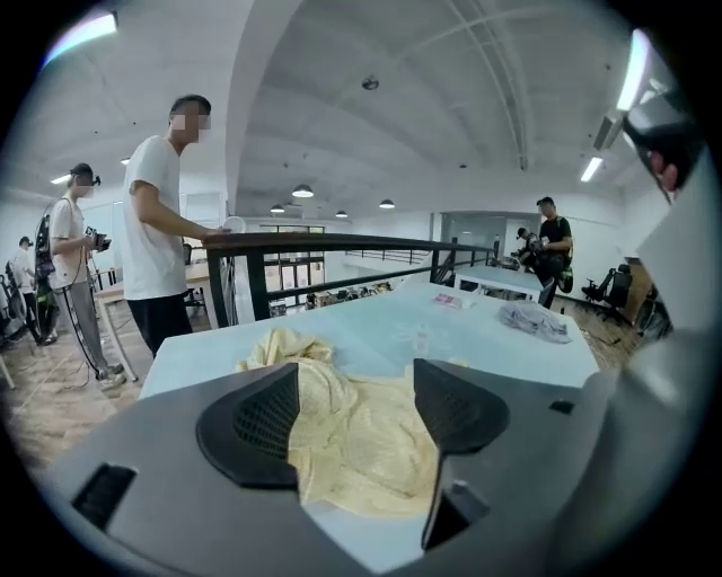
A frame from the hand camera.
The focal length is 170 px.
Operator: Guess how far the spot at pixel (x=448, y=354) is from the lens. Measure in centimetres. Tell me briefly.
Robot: The depth is 33 cm.
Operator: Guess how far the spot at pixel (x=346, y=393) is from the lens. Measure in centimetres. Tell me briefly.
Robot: The depth is 23 cm.
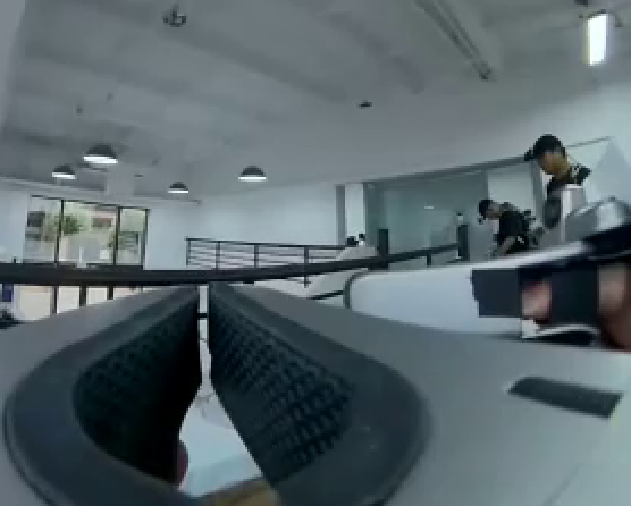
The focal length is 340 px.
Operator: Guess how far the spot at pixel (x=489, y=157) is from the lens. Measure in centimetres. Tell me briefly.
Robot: The depth is 510 cm.
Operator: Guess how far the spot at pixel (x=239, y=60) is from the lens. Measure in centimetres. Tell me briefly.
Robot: The depth is 399 cm.
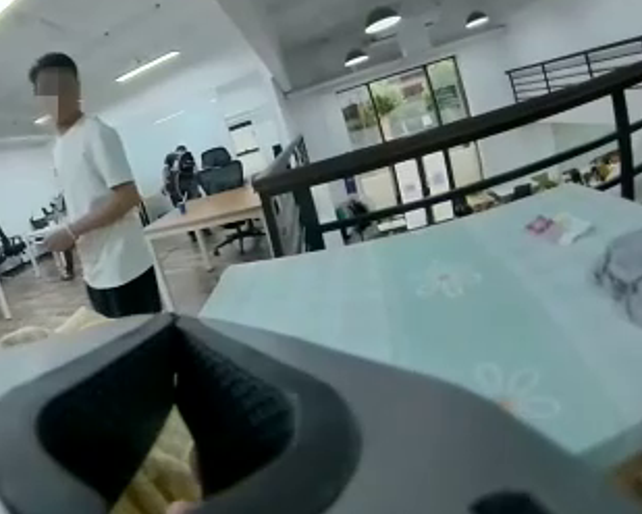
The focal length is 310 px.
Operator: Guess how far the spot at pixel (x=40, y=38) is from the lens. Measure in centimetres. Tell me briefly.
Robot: The depth is 232 cm.
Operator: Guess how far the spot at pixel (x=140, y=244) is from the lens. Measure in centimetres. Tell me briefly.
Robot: The depth is 111 cm.
